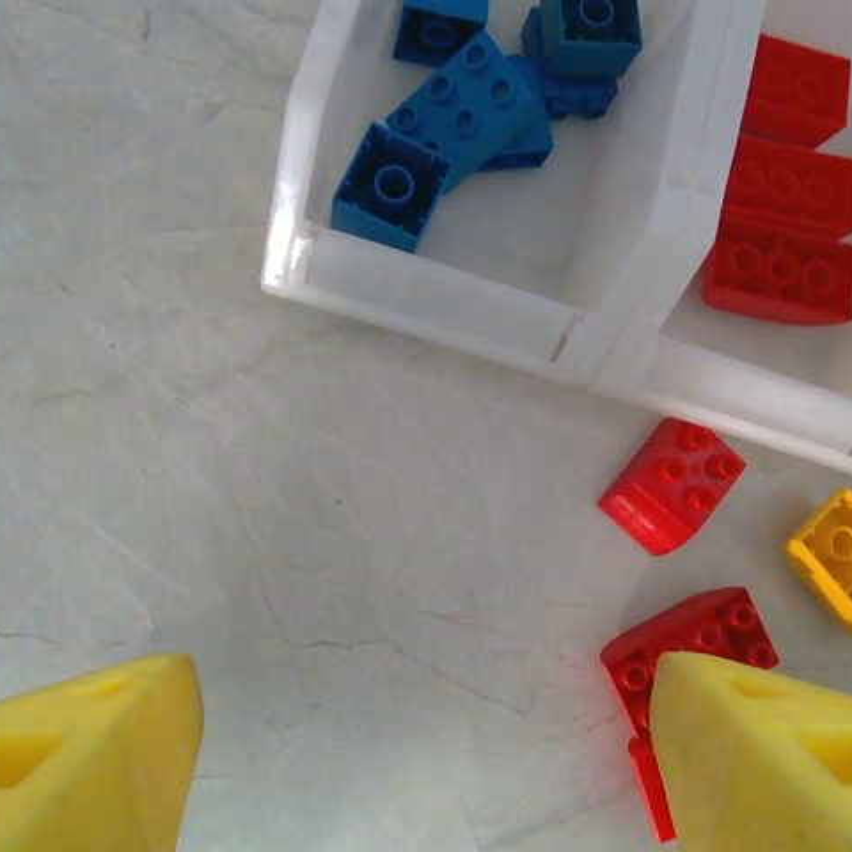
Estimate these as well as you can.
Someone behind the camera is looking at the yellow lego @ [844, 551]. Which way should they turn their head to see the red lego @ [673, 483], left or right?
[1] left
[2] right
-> [1]
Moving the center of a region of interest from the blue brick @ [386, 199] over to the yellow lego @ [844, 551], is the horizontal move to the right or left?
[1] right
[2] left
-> [1]
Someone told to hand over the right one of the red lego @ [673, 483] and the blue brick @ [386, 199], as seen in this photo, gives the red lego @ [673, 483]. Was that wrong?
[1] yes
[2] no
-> [2]
